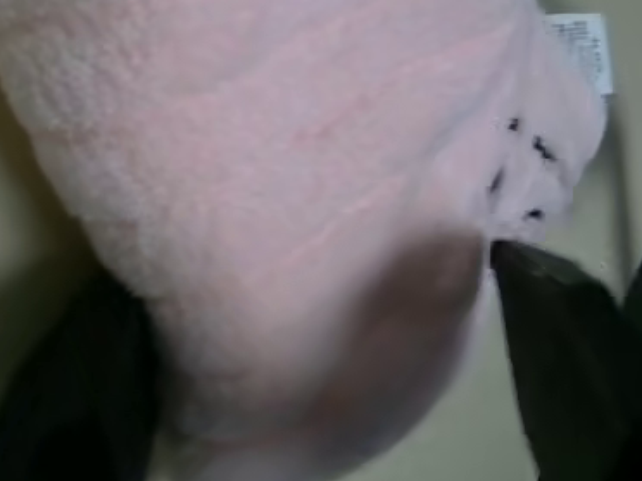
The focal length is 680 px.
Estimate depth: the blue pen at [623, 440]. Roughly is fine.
I don't see the blue pen anywhere in the frame.
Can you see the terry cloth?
Yep
